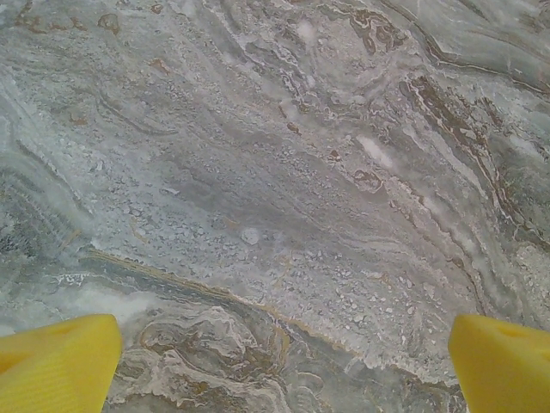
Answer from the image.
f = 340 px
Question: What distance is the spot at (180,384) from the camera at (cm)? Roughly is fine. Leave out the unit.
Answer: 17

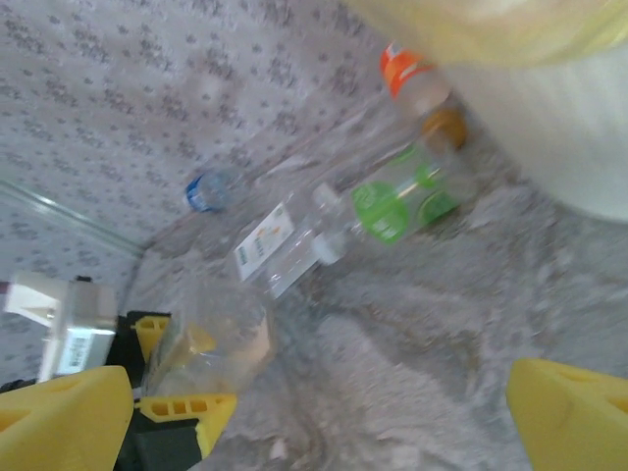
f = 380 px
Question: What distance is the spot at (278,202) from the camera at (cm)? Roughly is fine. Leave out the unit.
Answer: 57

